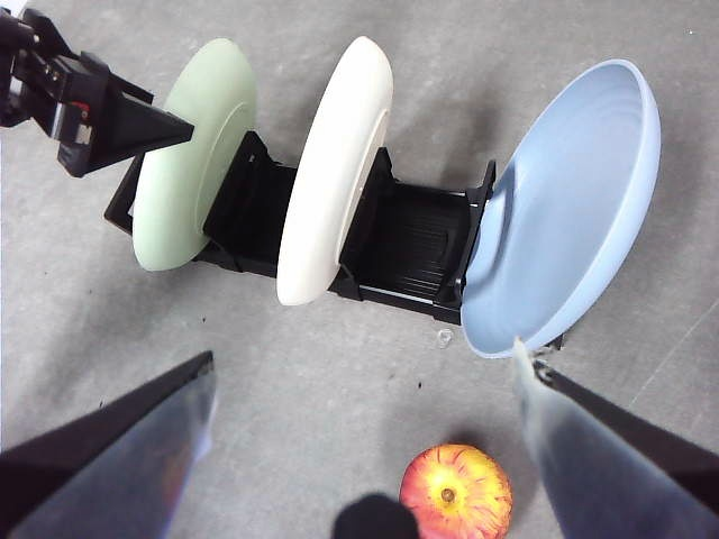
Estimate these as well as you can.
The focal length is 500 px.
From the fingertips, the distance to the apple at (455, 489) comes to 216 mm.
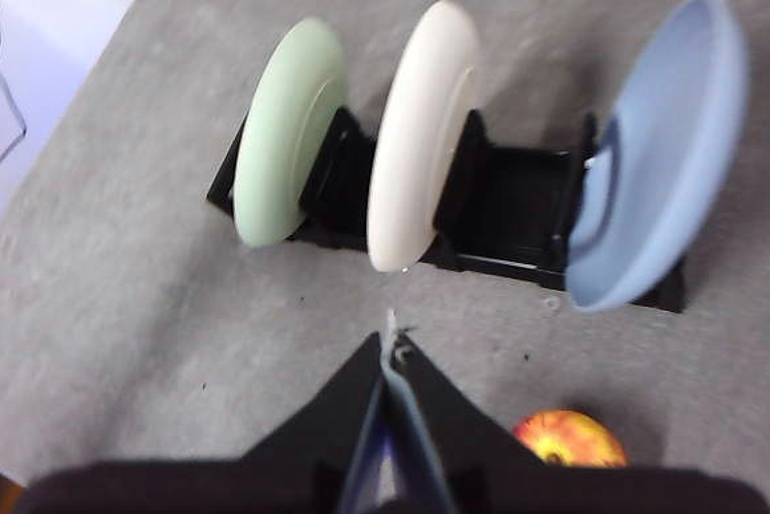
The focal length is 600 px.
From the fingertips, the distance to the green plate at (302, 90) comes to 338 mm.
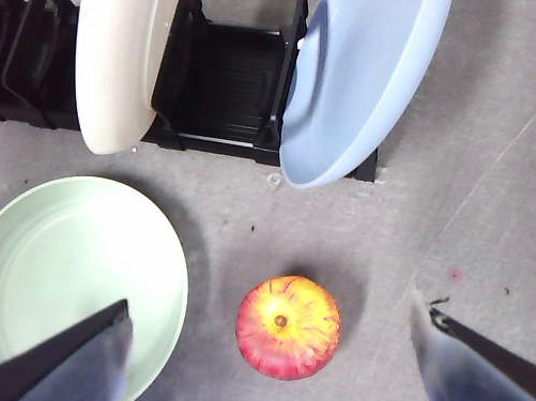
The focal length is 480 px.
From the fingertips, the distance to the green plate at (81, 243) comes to 326 mm.
